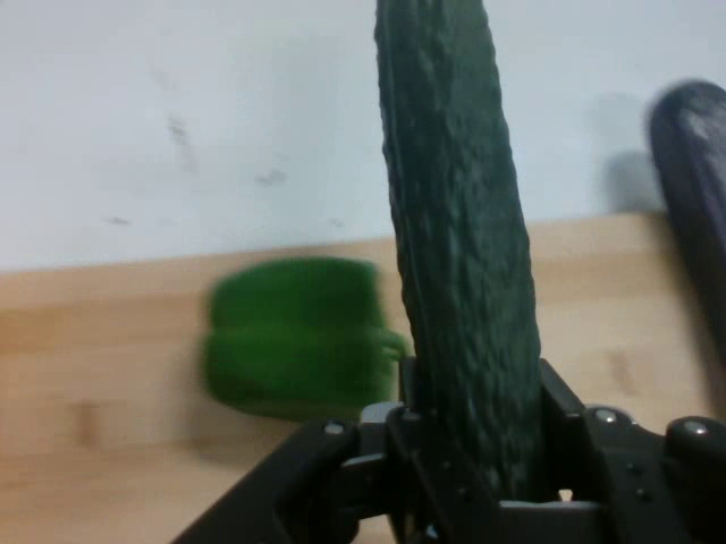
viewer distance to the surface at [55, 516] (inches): 12
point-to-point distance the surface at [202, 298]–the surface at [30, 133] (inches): 6
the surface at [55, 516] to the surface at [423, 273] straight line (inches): 10
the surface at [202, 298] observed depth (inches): 13
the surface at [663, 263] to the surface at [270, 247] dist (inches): 8
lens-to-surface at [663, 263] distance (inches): 13
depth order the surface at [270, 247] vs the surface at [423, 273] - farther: surface at [270, 247]
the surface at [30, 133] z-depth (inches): 15
